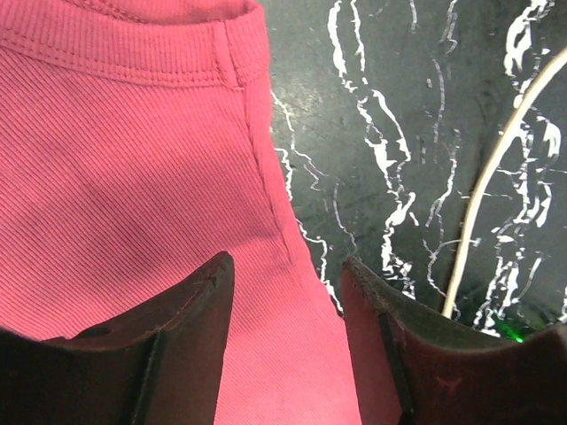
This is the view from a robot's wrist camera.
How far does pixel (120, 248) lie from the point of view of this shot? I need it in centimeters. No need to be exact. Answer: 15 cm
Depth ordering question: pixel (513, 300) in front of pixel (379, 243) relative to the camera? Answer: No
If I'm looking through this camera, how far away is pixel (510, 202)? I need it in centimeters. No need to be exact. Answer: 24 cm
